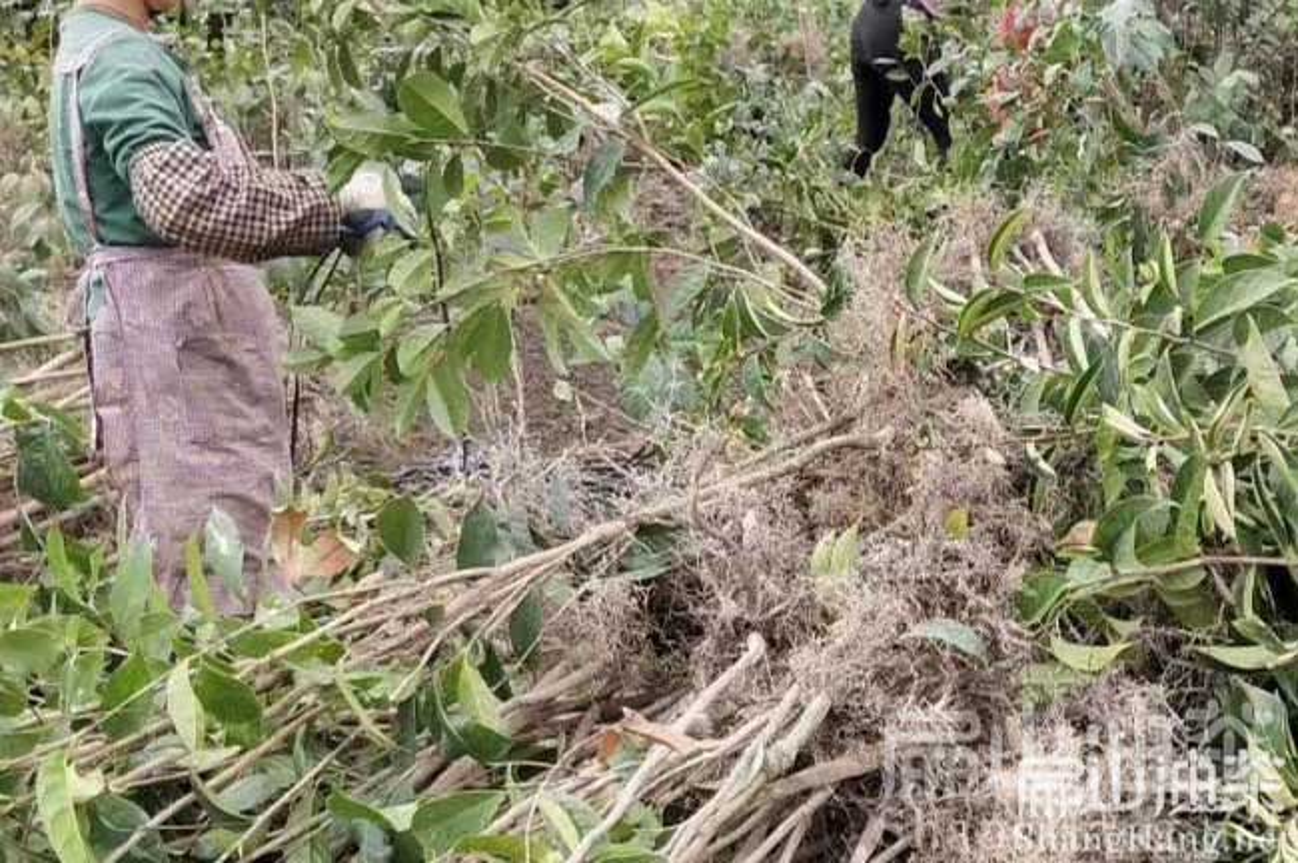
Camera distance of the white work glove seen at (x=368, y=208)? (in centimetres)
412 cm
Estimate the camera's range to the green leaf seen at (x=1263, y=374). (in centimetres)
300 cm
What depth would a depth sensor at the camera report for the plaid sleeve seen at (x=232, y=204)? (in centimetres)
399 cm
camera to the gray striped apron seen at (x=184, y=386) distance pls
(in centimetres)
418 cm
How much further from the camera does pixel (x=122, y=34) appear to be than pixel (x=985, y=582)? (in centimetres)
102 cm
closer one? pixel (x=6, y=320) / pixel (x=1179, y=660)
pixel (x=1179, y=660)
